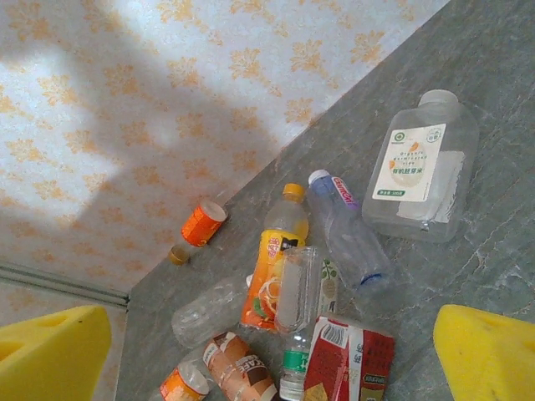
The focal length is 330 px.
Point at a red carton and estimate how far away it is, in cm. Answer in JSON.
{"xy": [351, 359], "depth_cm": 28.2}
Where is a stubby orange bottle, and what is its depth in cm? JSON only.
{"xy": [202, 224], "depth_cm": 61.7}
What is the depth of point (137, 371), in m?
0.659
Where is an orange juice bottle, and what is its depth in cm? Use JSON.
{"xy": [271, 271], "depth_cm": 41.5}
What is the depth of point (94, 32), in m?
0.439
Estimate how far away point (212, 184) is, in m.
0.661
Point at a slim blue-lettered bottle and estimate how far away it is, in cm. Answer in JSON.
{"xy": [343, 221], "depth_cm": 37.3}
